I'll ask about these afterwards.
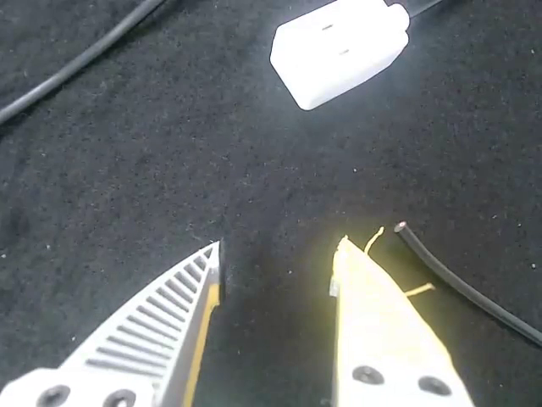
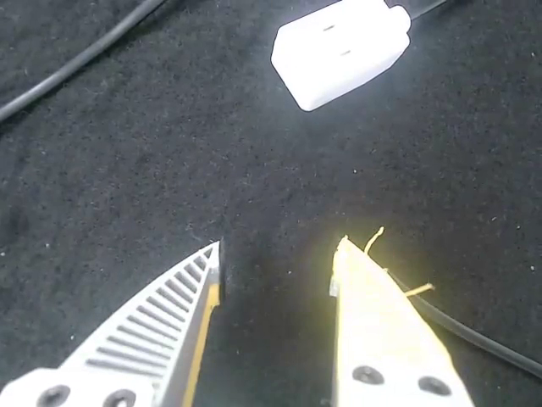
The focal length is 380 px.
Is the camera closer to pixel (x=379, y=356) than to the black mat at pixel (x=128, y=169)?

yes

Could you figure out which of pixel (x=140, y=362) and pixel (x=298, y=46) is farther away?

pixel (x=298, y=46)

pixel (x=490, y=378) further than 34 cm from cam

no

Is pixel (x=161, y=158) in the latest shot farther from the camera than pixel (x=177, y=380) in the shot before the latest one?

yes

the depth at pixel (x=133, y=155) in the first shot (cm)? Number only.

15.3

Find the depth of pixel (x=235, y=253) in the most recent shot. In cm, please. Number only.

14.8

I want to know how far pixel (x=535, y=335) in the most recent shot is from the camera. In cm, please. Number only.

15.2

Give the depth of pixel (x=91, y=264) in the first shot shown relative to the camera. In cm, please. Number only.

14.3

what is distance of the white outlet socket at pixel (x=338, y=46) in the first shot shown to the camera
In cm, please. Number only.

14.8

